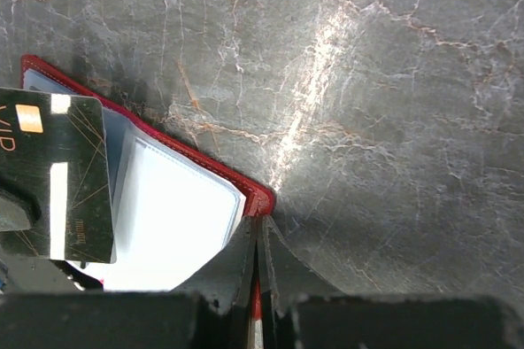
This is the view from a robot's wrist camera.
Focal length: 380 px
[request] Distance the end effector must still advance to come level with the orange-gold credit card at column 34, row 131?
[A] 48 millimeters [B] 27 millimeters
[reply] [B]
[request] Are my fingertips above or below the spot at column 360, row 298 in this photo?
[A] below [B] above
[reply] [B]
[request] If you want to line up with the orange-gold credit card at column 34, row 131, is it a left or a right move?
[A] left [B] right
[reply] [A]
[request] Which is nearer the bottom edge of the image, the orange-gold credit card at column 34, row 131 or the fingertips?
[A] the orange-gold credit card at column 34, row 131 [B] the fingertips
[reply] [B]
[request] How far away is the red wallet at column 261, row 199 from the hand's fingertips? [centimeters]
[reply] 0.9 centimeters
